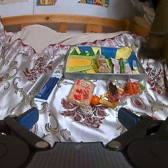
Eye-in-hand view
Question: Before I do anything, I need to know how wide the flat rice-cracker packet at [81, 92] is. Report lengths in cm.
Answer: Maybe 7.5 cm.

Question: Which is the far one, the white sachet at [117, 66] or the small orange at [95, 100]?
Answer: The white sachet sits farther back.

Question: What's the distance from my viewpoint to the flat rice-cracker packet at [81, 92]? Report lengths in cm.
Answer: Estimated at 41.9 cm.

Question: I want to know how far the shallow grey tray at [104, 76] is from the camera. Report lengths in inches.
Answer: The depth is 19.6 in.

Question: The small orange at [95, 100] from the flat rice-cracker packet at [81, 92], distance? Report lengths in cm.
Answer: 5.4 cm

